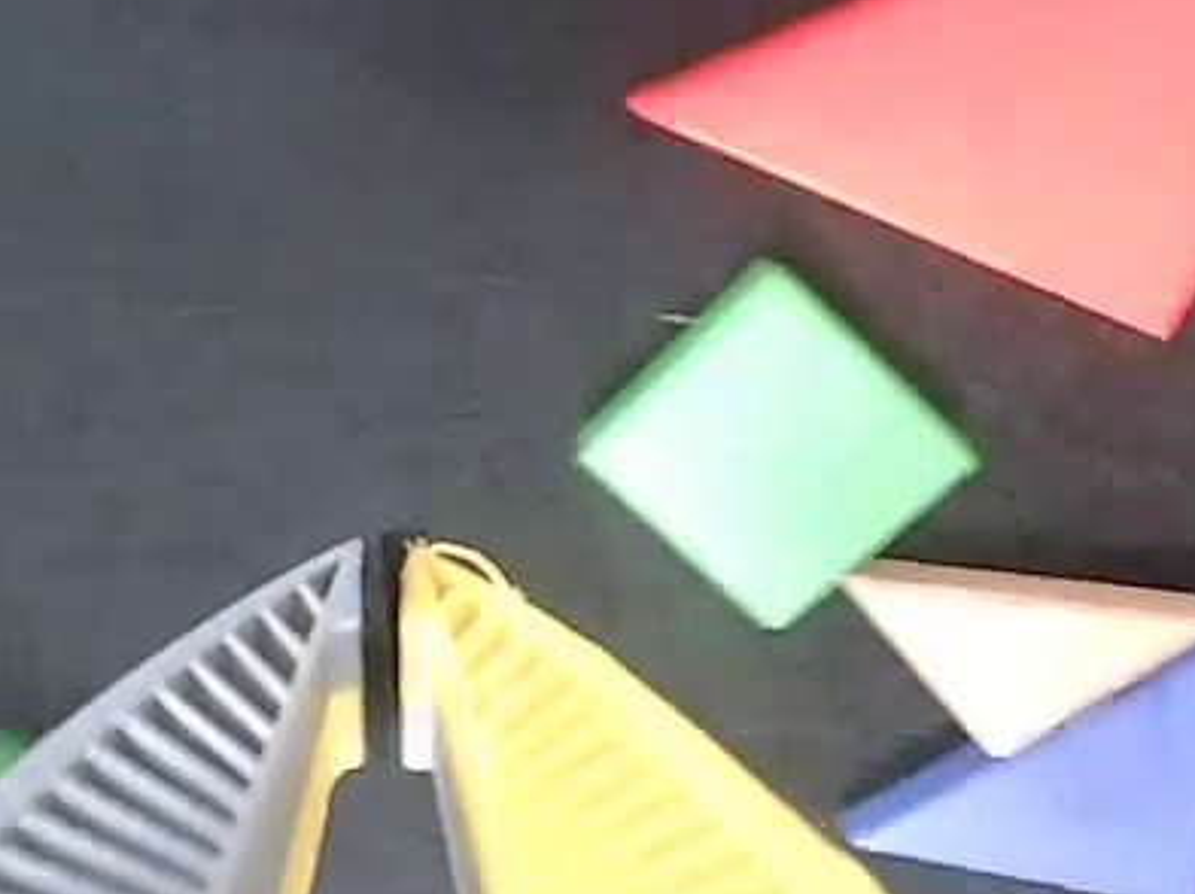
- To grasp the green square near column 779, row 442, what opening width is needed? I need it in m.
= 0.038
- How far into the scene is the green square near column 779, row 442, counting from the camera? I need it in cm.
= 17.0
